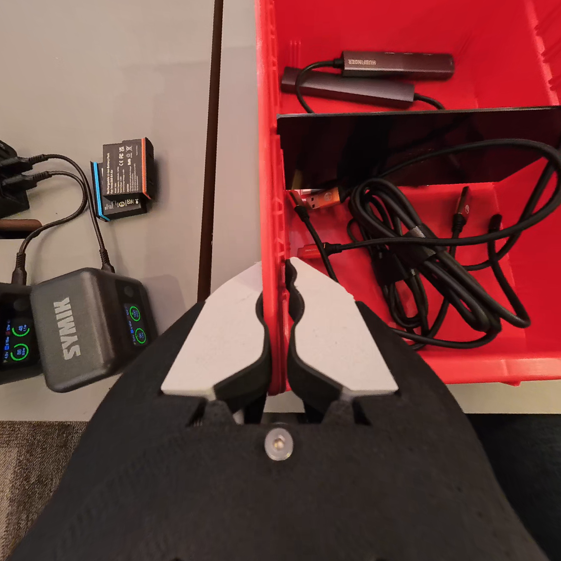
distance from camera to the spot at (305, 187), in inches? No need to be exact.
8 inches
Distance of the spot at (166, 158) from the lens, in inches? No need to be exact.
9 inches
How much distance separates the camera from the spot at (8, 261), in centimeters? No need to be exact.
22 centimeters
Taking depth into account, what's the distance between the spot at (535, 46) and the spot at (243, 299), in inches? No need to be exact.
11 inches
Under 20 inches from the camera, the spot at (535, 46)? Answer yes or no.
Yes
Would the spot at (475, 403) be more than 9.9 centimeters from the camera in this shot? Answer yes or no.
Yes
